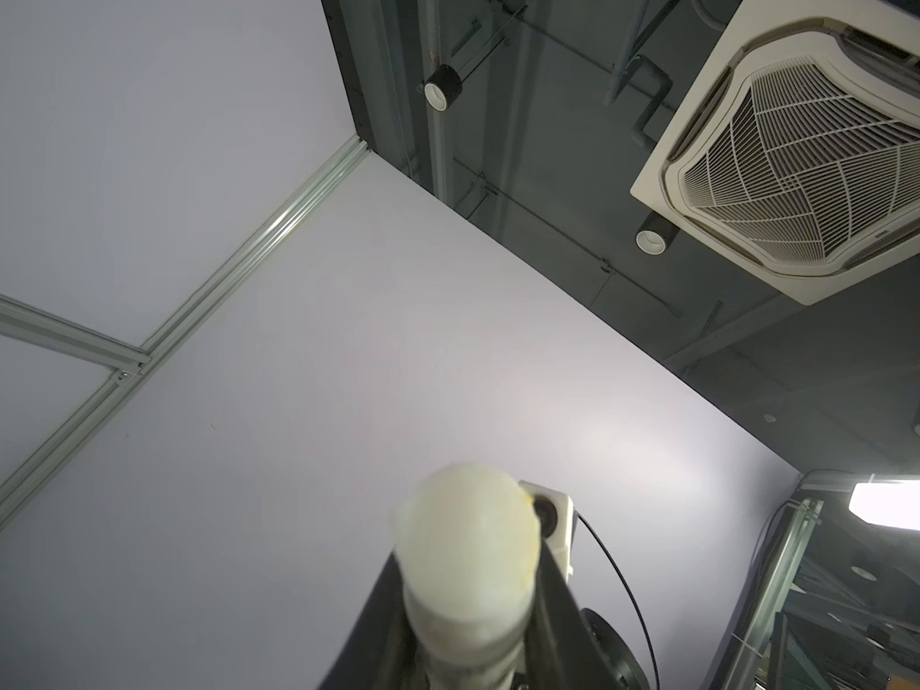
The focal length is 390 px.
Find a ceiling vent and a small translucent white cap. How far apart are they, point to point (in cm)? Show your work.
Ceiling vent: at (840, 142), depth ≈ 125.4 cm
Small translucent white cap: at (464, 525), depth ≈ 6.7 cm
Offset across the image ≈ 135.1 cm
Depth offset = 125.4 − 6.7 = 118.7 cm
Total distance = √(offset across the image² + depth offset²) = √(135.1² + 118.7²) = 179.8 cm
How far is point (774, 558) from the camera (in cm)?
61.3
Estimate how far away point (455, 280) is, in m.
0.743
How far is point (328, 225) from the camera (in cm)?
76.6
